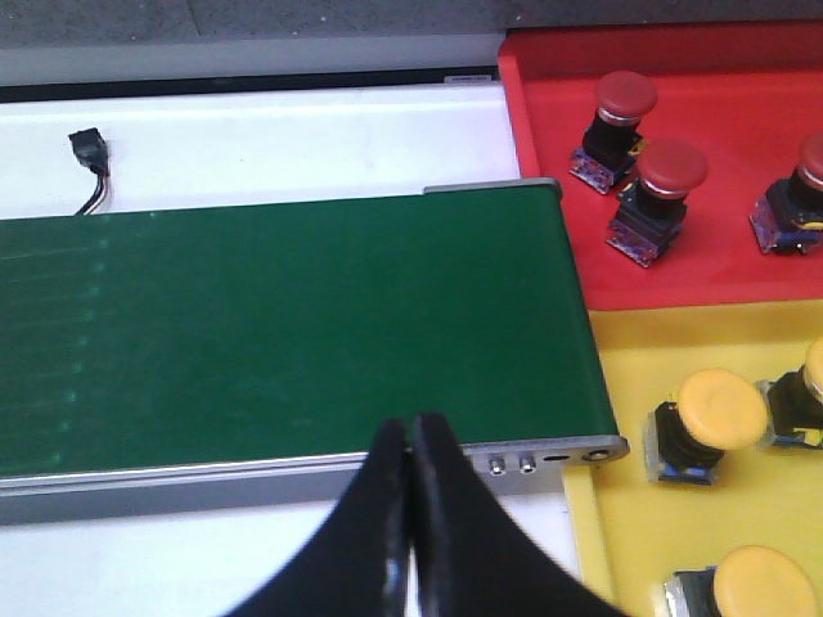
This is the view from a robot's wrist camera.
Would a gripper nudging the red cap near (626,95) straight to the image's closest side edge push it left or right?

Right.

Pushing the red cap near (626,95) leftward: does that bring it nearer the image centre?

Yes.

